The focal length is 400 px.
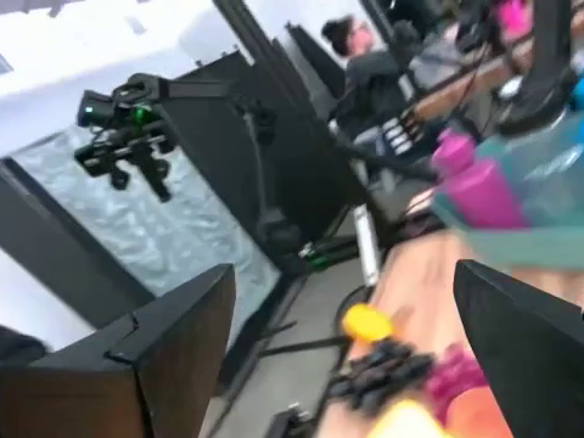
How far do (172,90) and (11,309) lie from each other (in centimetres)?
221.5

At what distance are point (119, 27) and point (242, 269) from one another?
2.213 m

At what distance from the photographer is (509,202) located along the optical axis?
0.499 metres

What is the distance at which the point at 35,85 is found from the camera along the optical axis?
2.734 meters

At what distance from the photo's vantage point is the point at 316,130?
0.716 m

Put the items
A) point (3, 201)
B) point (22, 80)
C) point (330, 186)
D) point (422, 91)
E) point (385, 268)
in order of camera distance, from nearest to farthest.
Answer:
point (385, 268), point (422, 91), point (3, 201), point (22, 80), point (330, 186)

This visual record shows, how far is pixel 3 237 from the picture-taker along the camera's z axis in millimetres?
2282

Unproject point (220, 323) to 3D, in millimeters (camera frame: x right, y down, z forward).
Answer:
(-17, 25, 95)

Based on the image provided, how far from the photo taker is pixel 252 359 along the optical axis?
8.295 ft

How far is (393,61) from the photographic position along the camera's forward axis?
70.77 inches

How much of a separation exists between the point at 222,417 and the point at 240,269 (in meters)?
0.909

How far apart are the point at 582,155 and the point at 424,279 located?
30.3 cm

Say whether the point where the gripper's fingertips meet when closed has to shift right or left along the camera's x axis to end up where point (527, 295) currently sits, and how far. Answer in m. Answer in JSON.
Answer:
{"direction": "right", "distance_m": 0.032}

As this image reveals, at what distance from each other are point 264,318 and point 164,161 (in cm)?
207.5

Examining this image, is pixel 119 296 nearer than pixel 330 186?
Yes

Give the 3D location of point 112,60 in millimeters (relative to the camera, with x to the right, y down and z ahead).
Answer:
(-1390, -1235, 3139)

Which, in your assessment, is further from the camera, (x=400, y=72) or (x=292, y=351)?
(x=292, y=351)

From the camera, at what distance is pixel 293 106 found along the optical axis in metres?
0.706

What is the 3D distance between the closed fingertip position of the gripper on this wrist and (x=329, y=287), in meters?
2.710

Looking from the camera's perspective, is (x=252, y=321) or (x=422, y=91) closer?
(x=422, y=91)

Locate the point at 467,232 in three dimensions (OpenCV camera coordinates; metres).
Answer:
(0.233, 0.019, 0.510)

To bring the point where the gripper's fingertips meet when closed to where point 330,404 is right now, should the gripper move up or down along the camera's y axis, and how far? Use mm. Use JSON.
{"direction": "down", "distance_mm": 234}

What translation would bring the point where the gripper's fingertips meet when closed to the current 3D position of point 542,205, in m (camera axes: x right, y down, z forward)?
(0.264, -0.033, 0.318)

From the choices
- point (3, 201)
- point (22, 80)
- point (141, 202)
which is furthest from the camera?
point (22, 80)

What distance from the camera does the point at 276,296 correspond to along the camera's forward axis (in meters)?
2.856

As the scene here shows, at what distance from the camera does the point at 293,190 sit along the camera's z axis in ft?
10.940

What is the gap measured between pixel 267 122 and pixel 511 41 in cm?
114.7
